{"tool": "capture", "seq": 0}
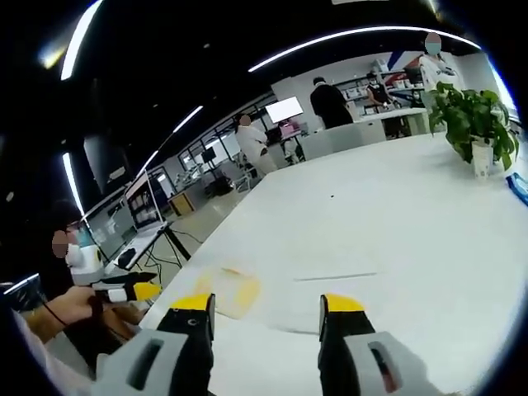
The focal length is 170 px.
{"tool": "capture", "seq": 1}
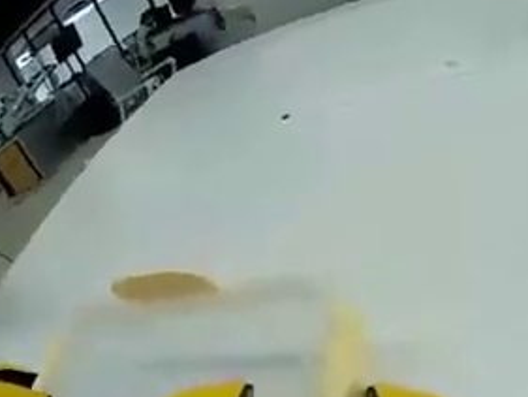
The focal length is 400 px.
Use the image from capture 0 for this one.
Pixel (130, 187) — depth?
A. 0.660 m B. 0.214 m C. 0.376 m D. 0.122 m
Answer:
A
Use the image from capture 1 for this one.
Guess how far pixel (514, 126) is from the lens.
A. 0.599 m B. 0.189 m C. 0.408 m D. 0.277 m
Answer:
D
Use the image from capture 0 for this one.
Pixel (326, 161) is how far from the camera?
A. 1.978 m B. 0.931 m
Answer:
B
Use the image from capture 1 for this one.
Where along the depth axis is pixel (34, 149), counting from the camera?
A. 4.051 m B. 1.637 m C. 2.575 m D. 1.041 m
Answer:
A
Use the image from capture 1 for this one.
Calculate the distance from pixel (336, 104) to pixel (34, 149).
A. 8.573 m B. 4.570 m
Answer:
B
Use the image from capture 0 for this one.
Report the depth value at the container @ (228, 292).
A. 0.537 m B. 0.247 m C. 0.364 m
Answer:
C
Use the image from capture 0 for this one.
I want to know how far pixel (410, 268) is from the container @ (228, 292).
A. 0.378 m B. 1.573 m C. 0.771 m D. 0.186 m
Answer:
A
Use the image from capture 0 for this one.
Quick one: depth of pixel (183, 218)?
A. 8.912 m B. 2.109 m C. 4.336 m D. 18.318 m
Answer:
C
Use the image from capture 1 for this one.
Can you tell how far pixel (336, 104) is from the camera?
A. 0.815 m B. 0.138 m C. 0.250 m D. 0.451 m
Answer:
D
